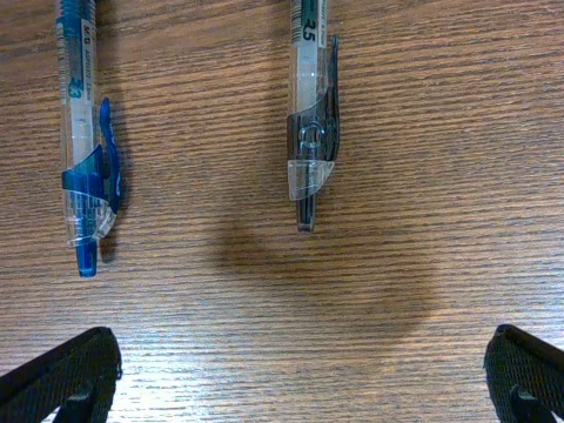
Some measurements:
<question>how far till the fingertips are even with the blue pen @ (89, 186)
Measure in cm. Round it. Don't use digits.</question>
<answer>four centimetres</answer>
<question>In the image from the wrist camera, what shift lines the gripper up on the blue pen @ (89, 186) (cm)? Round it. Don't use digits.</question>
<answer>left: seven centimetres / up: three centimetres</answer>
